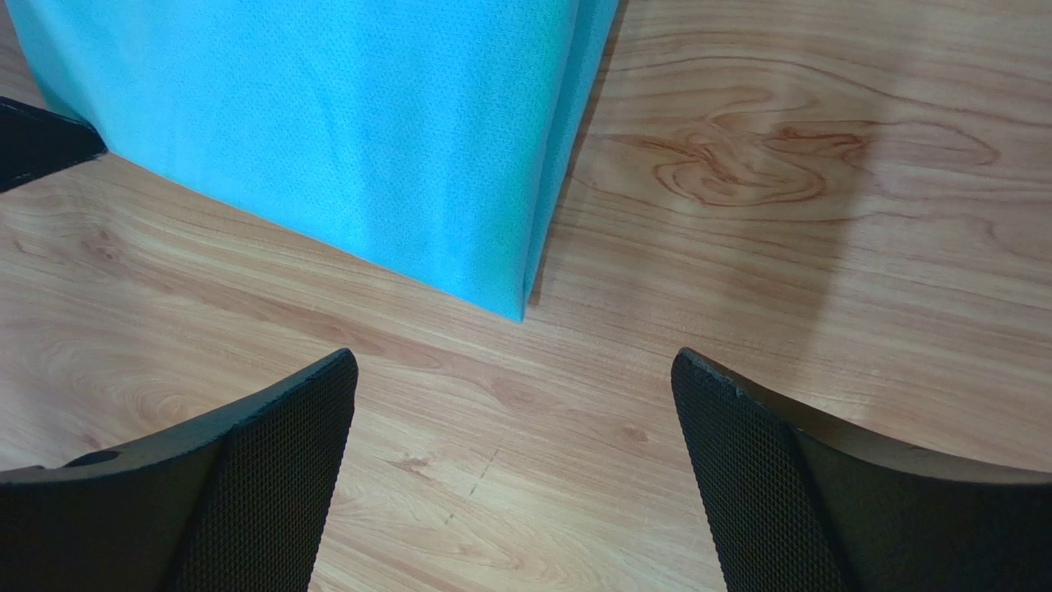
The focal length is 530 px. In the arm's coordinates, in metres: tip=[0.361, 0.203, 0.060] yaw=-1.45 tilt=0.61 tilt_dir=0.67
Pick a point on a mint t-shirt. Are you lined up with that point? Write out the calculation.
Mint t-shirt: at (346, 136)
Where the gripper would land if lowered vertically: (562, 298)
Gap right in the image: about -0.075 m
Gap up in the image: about 0.055 m
Image right, in the arm's axes = (cos(yaw), sin(yaw)) = (cos(-1.45), sin(-1.45)) = (0.121, -0.993)
Image up, in the arm's axes = (-sin(yaw), cos(yaw)) = (0.993, 0.121)
Move = gap right * image right + gap up * image up = -0.075 * (0.121, -0.993) + 0.055 * (0.993, 0.121) = (0.046, 0.081) m
Target = tip + move = (0.361, 0.203) + (0.046, 0.081) = (0.407, 0.284) m
Distance to move = sqrt(0.046^2 + 0.081^2) = 0.093 m
Lined up (within 0.02 m)? 0.093 >= 0.02, so no
